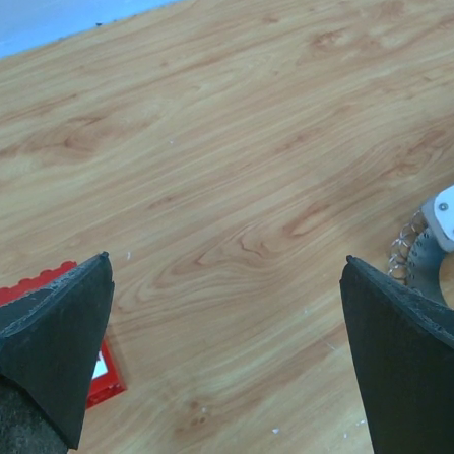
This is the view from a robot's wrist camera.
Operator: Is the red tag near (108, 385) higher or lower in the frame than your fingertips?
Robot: Lower
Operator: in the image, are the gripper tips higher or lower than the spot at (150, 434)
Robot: Higher
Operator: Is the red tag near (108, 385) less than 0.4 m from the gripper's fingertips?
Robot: Yes
